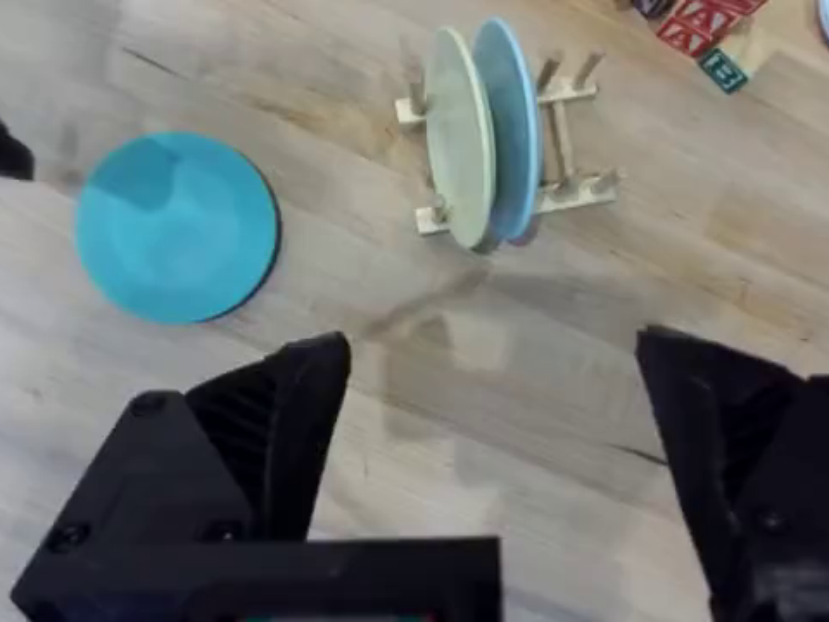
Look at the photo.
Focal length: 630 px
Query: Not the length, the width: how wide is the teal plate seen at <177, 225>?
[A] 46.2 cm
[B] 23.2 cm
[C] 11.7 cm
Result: [C] 11.7 cm
